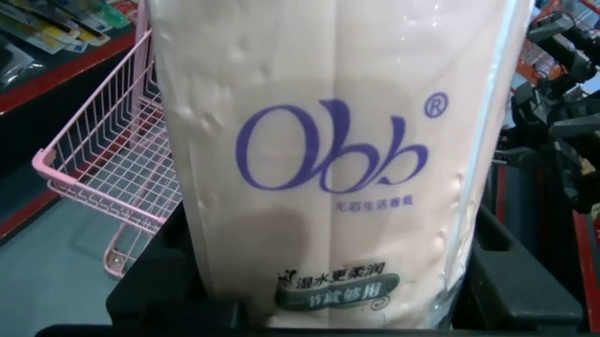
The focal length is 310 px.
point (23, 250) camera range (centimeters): 103.0
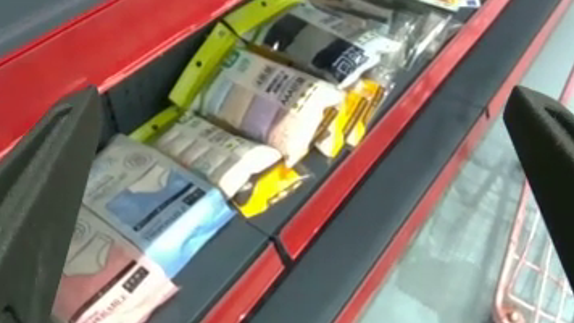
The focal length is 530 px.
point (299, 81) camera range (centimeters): 76.6
